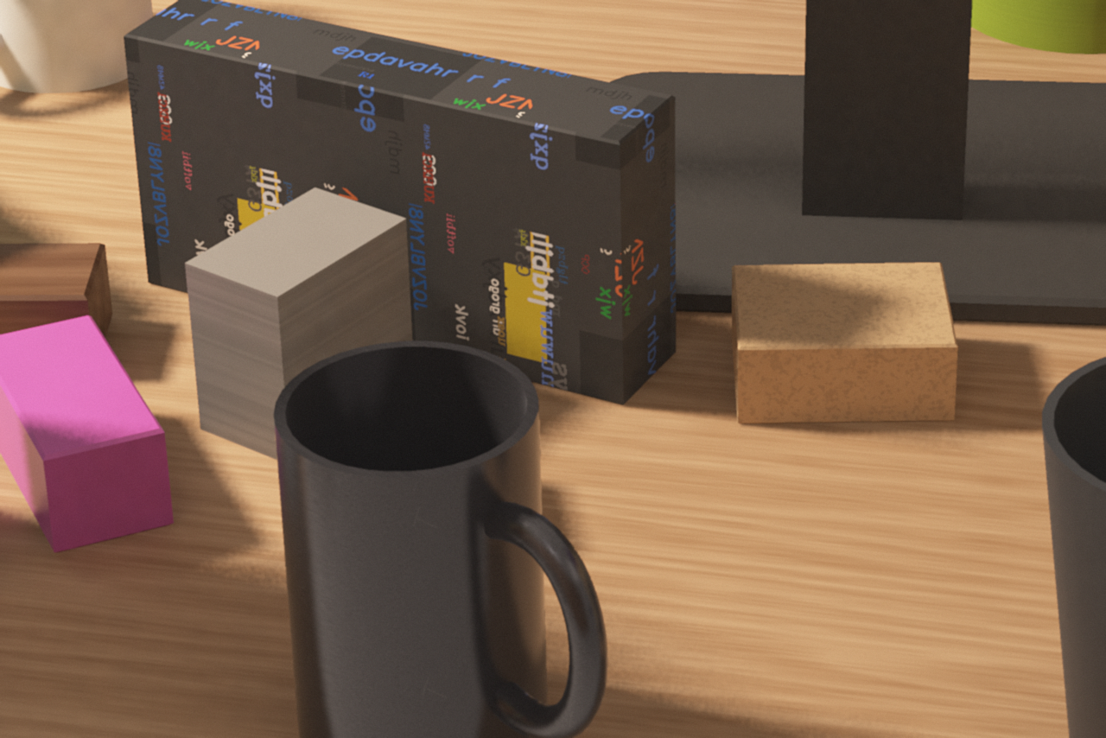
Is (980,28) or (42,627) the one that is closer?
(42,627)

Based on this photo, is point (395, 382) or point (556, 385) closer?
point (395, 382)

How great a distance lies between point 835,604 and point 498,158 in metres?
0.18

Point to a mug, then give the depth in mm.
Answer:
(426, 551), 806 mm

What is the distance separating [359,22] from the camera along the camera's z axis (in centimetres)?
127.6

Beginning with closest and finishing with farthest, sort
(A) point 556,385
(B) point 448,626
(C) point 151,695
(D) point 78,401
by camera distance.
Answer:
1. (B) point 448,626
2. (C) point 151,695
3. (D) point 78,401
4. (A) point 556,385

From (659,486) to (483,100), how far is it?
0.13 m

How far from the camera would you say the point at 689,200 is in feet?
3.66

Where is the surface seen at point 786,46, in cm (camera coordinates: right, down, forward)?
(9.1, -12.6, 124.7)

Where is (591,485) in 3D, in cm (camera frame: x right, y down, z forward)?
(1.2, 3.5, 97.5)

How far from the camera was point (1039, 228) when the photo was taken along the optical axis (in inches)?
42.94

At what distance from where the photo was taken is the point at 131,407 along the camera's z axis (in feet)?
3.13

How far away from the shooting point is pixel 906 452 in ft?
3.24

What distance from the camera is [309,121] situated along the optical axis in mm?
1023

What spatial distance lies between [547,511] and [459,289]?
96mm

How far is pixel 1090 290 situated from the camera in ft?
3.45

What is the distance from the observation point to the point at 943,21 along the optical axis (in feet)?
3.48

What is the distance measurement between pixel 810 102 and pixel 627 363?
0.426ft

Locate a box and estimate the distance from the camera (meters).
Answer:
[842,343], 0.990 meters
